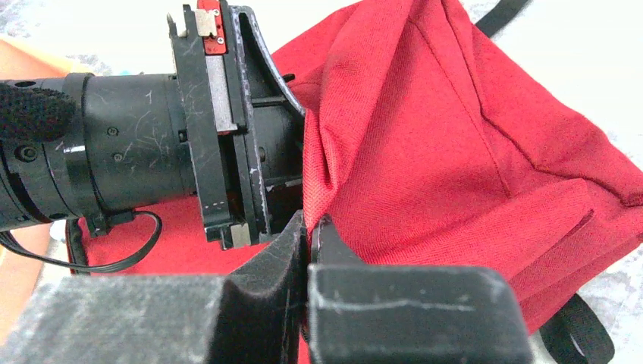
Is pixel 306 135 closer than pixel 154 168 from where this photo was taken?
No

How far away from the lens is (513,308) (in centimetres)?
3.3

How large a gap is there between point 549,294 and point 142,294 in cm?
28.2

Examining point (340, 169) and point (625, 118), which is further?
point (625, 118)

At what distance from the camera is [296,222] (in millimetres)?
130

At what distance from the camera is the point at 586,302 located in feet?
0.878

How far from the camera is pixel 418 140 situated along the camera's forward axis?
0.236 meters

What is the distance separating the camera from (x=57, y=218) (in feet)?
0.420

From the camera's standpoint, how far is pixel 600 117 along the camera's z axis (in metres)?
0.310

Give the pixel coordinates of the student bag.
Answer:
(456, 136)

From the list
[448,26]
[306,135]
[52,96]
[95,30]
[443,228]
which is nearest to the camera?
[52,96]

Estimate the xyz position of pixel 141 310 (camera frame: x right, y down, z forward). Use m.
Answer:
(-0.018, 0.013, 0.032)

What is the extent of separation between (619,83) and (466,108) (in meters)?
0.193

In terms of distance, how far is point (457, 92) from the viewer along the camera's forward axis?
0.252m

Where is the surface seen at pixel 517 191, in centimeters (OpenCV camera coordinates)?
(14.4, 0.8, 24.7)

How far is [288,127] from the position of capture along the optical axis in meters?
0.159

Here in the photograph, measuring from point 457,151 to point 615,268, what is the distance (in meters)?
0.178

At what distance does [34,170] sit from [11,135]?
0.042ft
